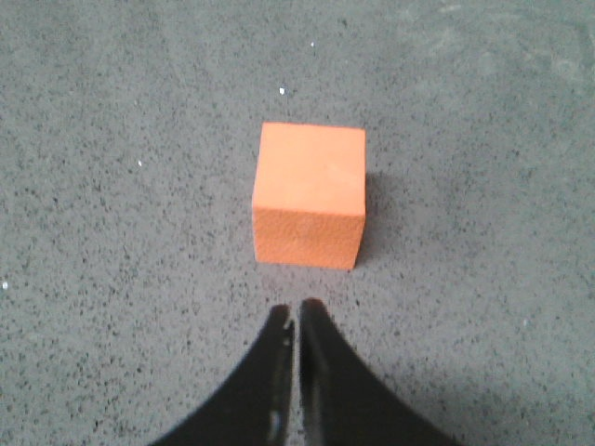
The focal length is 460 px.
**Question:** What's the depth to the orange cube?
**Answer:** 23.2 centimetres.

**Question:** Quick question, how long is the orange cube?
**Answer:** 8.2 centimetres.

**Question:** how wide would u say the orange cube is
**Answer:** 5.7 centimetres.

